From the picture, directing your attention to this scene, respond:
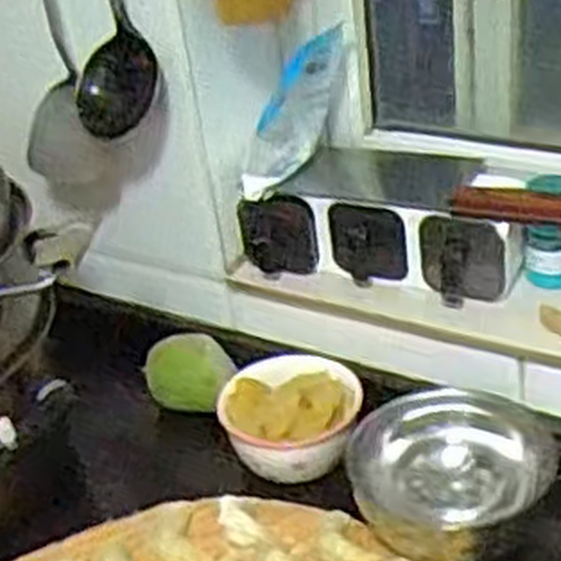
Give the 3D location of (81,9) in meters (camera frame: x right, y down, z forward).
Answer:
(-0.186, -0.254, 0.980)

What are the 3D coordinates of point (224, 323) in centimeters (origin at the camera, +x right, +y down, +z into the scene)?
(-5.5, 4.2, 105.3)

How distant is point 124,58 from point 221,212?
0.550 feet

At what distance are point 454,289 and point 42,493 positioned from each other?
0.41 metres

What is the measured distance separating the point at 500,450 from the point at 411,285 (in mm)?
181

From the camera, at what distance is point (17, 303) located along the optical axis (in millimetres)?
858

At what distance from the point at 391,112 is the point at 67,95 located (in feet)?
1.32

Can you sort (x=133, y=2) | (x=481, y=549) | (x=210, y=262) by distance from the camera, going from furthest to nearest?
(x=210, y=262)
(x=133, y=2)
(x=481, y=549)

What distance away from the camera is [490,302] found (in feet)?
2.94

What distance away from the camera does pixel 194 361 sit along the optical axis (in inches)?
38.81

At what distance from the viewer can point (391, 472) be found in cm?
82.5

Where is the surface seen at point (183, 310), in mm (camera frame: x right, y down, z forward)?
(-99, 31, 1079)

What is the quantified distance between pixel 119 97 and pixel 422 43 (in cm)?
42.3

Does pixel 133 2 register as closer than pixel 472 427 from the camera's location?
No

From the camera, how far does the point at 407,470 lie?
32.53 inches

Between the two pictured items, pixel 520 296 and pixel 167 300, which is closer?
pixel 520 296

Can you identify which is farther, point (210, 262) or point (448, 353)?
point (210, 262)

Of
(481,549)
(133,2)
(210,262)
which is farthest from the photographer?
(210,262)

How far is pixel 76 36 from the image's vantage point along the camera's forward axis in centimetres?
98.5

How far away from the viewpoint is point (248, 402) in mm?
939

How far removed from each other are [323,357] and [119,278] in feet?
0.79

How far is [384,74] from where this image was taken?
1217 millimetres

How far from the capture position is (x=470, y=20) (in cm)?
95.3
